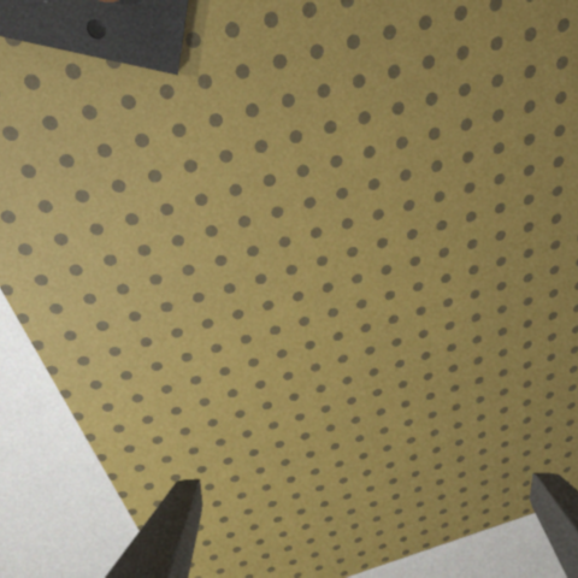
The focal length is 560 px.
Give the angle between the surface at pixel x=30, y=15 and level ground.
Roughly 0 deg.
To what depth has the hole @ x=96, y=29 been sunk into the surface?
Roughly 7 mm.
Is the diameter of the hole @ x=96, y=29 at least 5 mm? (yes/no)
Yes.
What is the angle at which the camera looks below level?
Roughly 59 deg.
